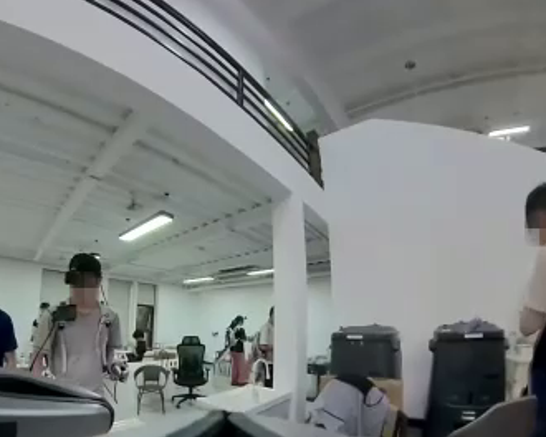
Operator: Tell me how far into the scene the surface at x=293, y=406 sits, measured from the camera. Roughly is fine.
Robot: 1.7 meters
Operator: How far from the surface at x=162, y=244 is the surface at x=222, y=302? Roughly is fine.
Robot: 2.1 meters
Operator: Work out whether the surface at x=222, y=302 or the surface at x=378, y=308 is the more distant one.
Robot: The surface at x=222, y=302
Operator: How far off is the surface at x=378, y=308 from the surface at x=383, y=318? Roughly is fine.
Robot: 0.1 meters
